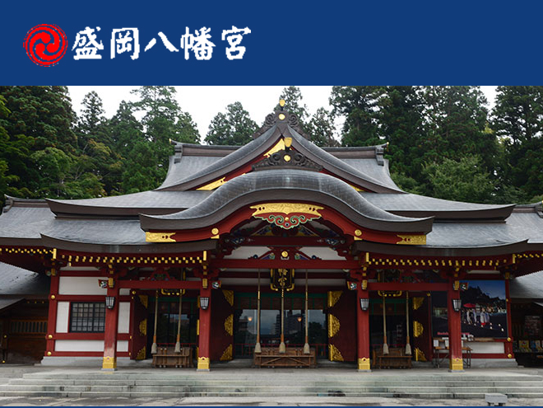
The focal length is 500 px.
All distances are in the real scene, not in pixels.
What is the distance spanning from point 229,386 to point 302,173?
237 inches

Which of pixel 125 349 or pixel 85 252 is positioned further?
pixel 125 349

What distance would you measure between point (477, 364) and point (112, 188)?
37369 millimetres

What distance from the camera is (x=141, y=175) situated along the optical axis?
37719 millimetres

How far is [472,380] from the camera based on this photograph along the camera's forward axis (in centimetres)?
1303

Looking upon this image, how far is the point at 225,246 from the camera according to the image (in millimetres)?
14867

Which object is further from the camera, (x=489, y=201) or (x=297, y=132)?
(x=489, y=201)

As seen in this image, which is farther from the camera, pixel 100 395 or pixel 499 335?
pixel 499 335

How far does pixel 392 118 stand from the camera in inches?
1826

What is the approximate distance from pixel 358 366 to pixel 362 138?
33.9m

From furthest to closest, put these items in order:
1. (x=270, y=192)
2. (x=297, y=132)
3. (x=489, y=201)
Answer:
(x=489, y=201), (x=297, y=132), (x=270, y=192)

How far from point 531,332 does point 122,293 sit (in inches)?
591

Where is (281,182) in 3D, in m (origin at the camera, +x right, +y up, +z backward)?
(0.28, 0.59, -13.77)

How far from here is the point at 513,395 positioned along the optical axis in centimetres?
1245

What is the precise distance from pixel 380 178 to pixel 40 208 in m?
15.1

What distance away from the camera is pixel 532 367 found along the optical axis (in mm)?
18188

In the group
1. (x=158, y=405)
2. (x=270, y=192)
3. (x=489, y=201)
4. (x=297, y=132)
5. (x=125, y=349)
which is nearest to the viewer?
(x=158, y=405)

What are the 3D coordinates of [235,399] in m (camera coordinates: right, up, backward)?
(-0.85, -4.64, -11.84)

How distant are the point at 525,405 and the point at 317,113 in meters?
46.4

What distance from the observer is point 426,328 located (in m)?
16.6

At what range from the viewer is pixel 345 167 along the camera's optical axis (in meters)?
19.2

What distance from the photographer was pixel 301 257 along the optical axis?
15812mm

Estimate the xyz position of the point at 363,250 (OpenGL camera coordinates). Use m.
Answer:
(2.52, -1.29, -13.66)
